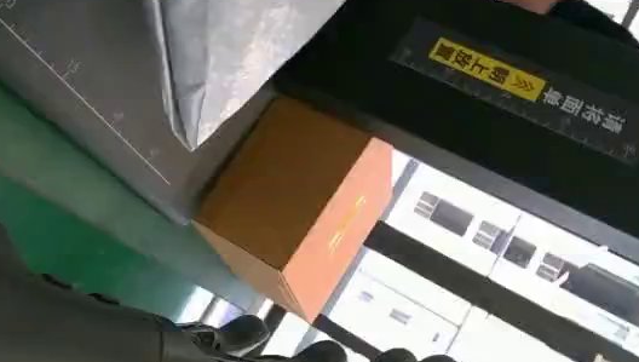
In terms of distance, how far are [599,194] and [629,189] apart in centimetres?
2.2

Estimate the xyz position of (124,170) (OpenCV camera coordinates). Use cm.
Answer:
(-13.5, -0.7, 36.6)

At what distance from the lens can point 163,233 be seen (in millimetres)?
481

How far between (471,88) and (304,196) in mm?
173

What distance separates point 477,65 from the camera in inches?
17.03

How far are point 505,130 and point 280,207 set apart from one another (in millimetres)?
206

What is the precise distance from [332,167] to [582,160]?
8.29 inches

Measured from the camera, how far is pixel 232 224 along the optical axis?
1.594 ft

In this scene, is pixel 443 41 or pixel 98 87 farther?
pixel 443 41

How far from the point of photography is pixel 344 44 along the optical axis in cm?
46.0

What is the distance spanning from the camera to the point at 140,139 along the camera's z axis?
1.196ft

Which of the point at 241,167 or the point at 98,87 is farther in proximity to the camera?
the point at 241,167

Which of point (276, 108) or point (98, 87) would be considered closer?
point (98, 87)

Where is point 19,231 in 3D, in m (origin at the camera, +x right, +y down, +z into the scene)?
(-0.199, 0.034, 0.347)

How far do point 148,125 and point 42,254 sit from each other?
0.405ft

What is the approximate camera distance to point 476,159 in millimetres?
405

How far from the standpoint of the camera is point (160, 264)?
0.508 meters

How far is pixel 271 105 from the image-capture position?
50.4cm

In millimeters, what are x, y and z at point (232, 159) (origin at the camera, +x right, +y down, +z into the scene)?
(-81, -20, 493)

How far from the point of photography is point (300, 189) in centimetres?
48.7

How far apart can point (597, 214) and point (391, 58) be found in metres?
0.203
